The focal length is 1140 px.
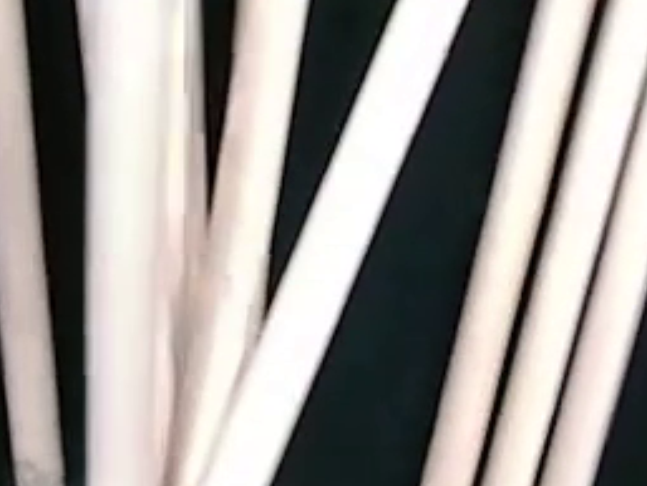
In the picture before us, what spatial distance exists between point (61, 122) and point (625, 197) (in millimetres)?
66

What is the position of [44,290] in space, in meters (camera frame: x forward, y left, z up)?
(0.130, 0.032, -0.005)

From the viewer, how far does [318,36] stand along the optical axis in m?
0.131

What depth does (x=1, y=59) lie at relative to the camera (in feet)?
0.407

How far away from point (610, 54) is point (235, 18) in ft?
0.139

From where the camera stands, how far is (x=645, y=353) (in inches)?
5.75

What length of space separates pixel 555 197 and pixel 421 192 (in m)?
0.016

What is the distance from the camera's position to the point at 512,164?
136 millimetres

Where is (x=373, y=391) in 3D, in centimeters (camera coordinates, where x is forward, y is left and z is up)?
(14.0, -0.6, -1.8)

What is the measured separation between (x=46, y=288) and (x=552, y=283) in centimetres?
5.9

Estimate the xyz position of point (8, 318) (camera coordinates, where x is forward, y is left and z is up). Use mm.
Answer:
(129, 36, -9)

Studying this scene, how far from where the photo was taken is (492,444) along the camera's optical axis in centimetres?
14.4

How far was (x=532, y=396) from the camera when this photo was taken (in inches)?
5.47

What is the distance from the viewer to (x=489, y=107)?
0.448 ft

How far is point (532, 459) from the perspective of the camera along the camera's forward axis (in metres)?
0.142

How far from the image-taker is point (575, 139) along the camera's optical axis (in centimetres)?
13.7

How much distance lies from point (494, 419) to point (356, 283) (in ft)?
0.084
